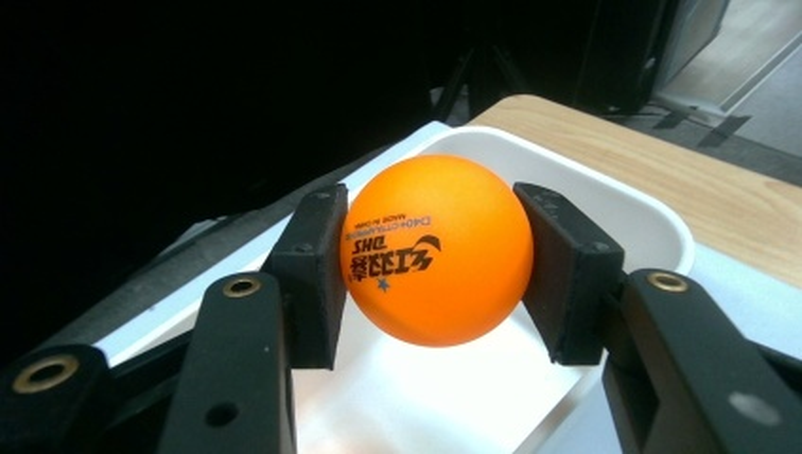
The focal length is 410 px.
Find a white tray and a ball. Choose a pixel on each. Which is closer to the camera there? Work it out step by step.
White tray: at (653, 222), depth ≈ 12.7 cm
Ball: at (435, 250), depth ≈ 7.7 cm
Depths: 7.7 < 12.7
Closer to the camera: ball
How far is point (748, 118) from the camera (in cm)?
129.8
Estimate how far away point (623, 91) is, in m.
1.254
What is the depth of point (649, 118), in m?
1.379
